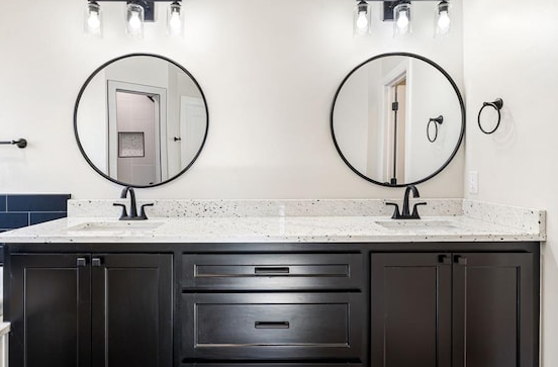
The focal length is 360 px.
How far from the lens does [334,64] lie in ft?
6.87

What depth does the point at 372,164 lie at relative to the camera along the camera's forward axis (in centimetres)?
209

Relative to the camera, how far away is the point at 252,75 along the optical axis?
6.83 feet

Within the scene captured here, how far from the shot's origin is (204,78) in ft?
6.81

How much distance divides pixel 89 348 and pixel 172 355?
1.10 ft

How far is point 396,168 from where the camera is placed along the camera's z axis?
2.10 m

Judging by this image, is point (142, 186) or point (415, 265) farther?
point (142, 186)

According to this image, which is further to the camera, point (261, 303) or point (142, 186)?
point (142, 186)

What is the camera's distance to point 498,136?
177 cm

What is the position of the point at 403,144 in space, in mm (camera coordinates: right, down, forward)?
(719, -227, 2092)

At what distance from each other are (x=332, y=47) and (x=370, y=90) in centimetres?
34

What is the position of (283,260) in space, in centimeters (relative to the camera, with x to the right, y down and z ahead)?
(2, 32, 148)

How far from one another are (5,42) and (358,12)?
202cm

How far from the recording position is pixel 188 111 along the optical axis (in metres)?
2.06

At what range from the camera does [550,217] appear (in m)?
1.44

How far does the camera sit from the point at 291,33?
6.85 feet

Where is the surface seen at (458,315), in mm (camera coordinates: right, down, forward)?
(727, 538, 1474)

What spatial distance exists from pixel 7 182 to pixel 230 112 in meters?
1.34

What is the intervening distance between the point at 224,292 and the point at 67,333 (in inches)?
26.1

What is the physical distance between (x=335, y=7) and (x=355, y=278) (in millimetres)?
1539
